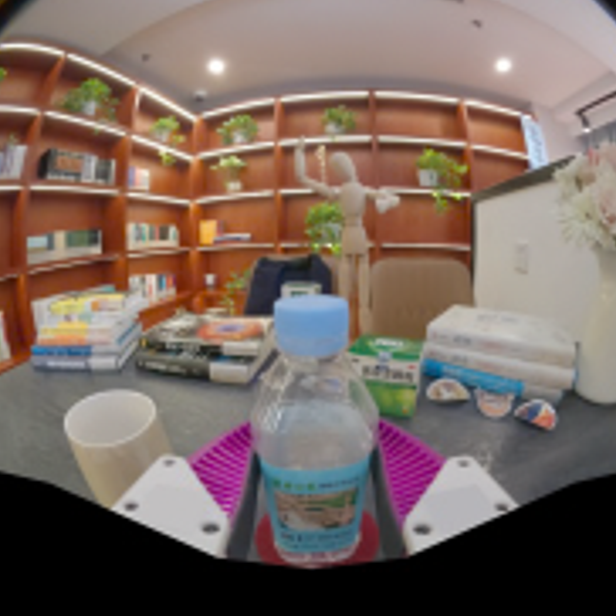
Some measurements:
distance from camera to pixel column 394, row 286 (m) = 0.97
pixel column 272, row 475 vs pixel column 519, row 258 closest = pixel column 272, row 475
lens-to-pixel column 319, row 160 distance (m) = 2.21
